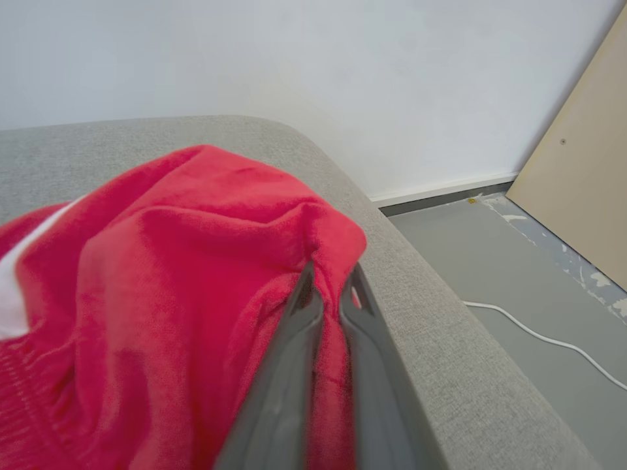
From the camera, how far is the spot at pixel (622, 278)? Measure in centimetres. Format: JSON -> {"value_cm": 64.6}
What's the depth of the spot at pixel (63, 190) in this frame? Measure in centimetres. Format: JSON -> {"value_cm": 21.4}
From where the camera sits, does the spot at pixel (307, 32) lie nearer than the spot at pixel (470, 67)? Format: JSON -> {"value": true}
what is distance of the spot at pixel (423, 60) to the camera
Measure in centimetres. Format: JSON -> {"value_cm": 52.4}
